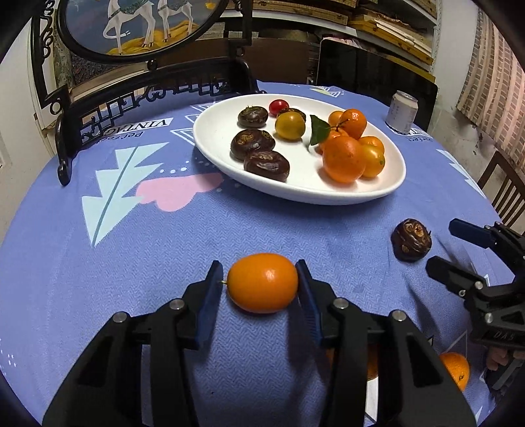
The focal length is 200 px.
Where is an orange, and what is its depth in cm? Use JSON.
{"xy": [263, 282], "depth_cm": 9.8}
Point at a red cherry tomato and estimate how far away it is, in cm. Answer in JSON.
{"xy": [279, 104], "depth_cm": 27.2}
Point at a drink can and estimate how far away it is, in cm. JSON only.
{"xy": [403, 105], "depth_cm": 29.8}
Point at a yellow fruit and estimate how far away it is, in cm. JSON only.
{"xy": [290, 126], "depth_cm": 22.3}
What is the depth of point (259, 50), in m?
0.79
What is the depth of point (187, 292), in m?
0.09
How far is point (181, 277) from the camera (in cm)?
12.7
